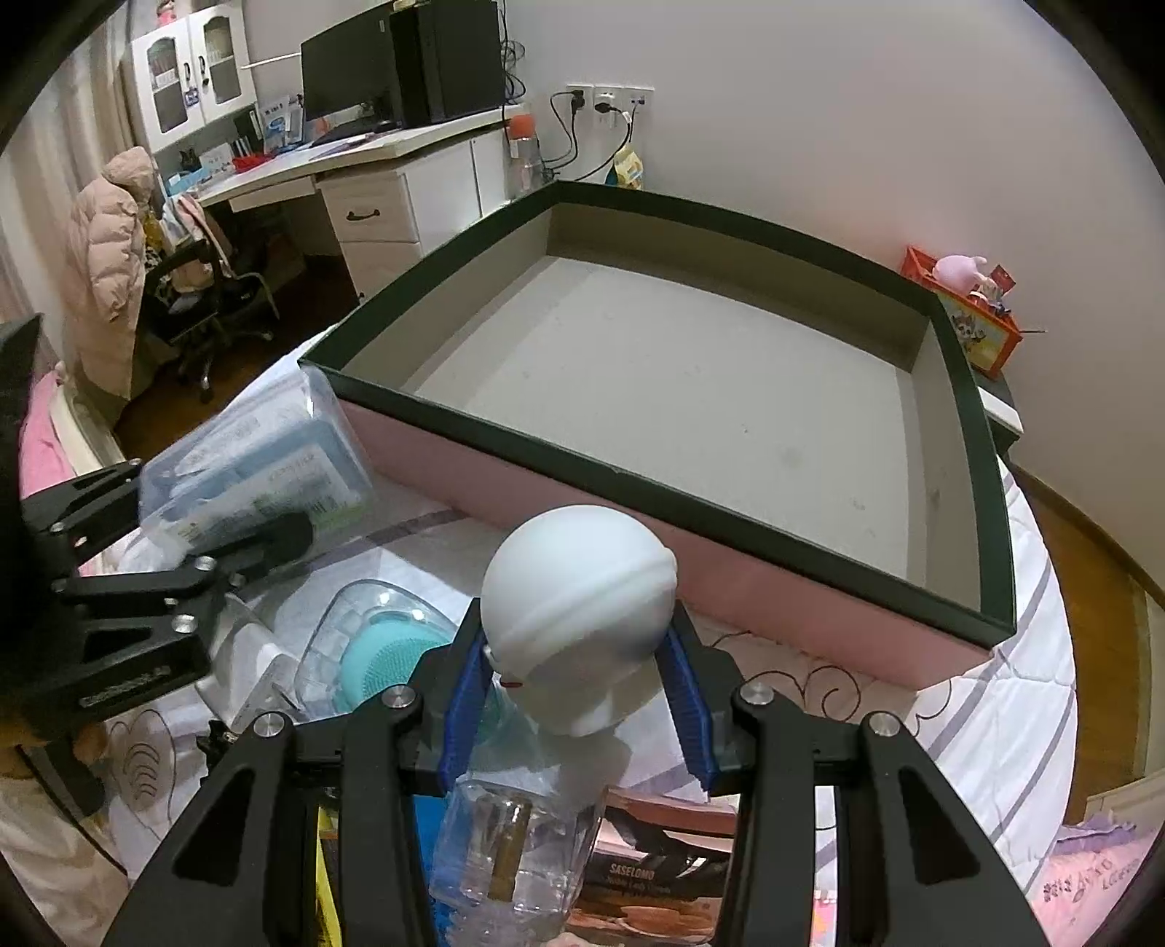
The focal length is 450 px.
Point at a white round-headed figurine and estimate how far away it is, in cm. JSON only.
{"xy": [580, 586], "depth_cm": 8.3}
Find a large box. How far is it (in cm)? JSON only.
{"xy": [729, 379], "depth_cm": 21.1}
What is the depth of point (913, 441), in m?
0.185
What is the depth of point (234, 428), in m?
0.121
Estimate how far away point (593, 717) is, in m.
0.102
